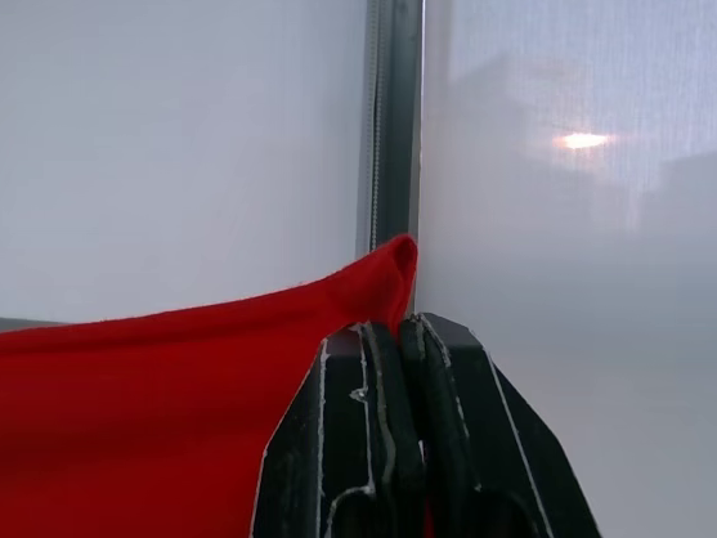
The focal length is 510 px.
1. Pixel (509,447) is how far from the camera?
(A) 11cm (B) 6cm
(B) 6cm
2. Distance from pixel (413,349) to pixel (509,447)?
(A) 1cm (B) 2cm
(B) 2cm
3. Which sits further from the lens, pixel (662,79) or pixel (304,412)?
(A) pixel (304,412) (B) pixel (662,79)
(B) pixel (662,79)
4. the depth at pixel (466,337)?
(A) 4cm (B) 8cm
(B) 8cm
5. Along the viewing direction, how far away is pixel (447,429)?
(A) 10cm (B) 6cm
(B) 6cm
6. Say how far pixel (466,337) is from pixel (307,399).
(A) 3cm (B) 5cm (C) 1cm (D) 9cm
(A) 3cm
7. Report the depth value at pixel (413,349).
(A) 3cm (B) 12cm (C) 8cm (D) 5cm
(C) 8cm
